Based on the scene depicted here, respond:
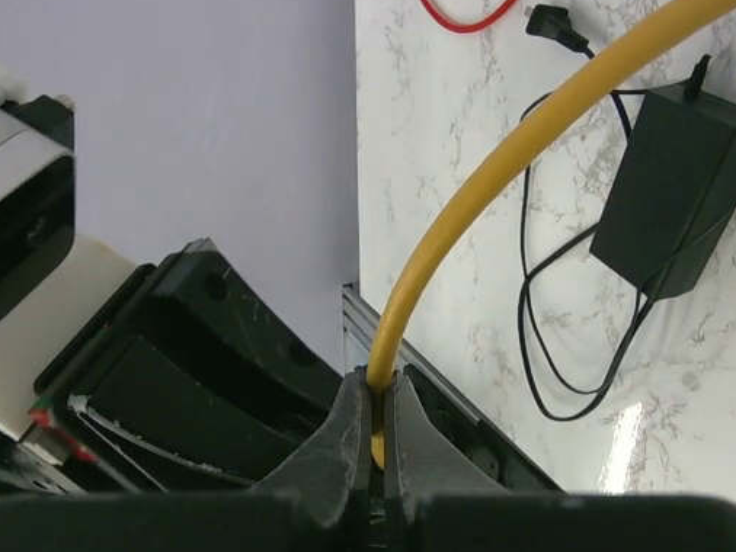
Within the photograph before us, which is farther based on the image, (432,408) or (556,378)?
(432,408)

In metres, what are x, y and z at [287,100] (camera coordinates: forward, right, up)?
(0.751, -0.104, 0.226)

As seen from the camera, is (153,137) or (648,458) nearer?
(648,458)

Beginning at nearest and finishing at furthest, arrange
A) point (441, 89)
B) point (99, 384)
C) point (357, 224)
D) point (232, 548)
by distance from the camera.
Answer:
point (232, 548) < point (99, 384) < point (441, 89) < point (357, 224)

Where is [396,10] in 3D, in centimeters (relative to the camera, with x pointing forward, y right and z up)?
(59.7, 3.0, 27.3)

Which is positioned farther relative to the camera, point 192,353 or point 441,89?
point 441,89

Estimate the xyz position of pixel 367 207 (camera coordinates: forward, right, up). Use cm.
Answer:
(75.5, 0.0, 9.0)

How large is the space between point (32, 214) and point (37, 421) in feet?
0.172

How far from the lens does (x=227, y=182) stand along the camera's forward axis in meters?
0.760

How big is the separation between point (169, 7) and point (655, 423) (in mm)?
643

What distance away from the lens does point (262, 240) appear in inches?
32.00

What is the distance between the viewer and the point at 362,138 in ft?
2.397

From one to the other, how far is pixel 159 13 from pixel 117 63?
0.237ft

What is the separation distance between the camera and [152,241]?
74.6 cm

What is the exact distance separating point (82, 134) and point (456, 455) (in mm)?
695

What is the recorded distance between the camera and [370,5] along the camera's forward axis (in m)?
0.644

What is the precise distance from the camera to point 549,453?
49.7cm

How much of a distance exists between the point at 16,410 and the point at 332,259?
0.733 metres

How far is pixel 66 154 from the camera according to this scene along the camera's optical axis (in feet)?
0.434

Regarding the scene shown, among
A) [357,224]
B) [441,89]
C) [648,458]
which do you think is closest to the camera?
[648,458]

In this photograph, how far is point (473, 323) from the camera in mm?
572

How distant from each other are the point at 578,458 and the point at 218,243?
53.5 centimetres

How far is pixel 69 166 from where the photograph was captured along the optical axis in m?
0.136
